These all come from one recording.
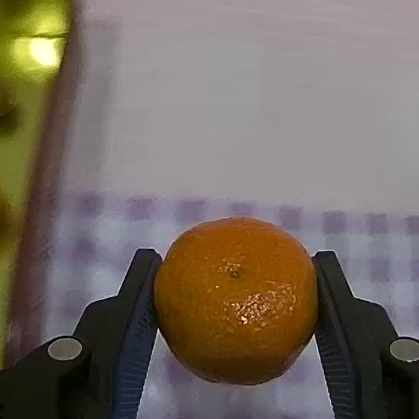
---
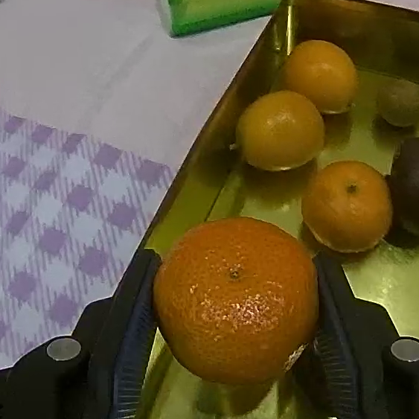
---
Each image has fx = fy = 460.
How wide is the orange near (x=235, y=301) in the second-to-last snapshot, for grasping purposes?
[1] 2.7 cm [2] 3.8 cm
[2] 3.8 cm

